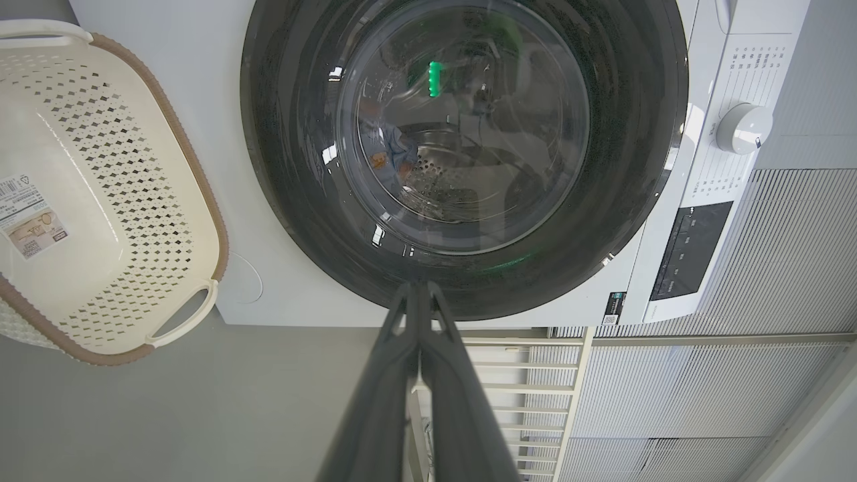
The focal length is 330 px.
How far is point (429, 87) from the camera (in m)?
0.376
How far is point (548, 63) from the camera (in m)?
0.341
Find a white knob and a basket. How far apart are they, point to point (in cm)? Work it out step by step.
White knob: pixel (748, 121), depth ≈ 31.6 cm
Basket: pixel (114, 250), depth ≈ 41.2 cm
Difference across the image ≈ 74.5 cm
Depth difference = 41.2 - 31.6 = 9.6 cm
Total distance = √(difference across the image² + depth difference²) = √(74.5² + 9.6²) = 75.1 cm
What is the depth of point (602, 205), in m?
0.365
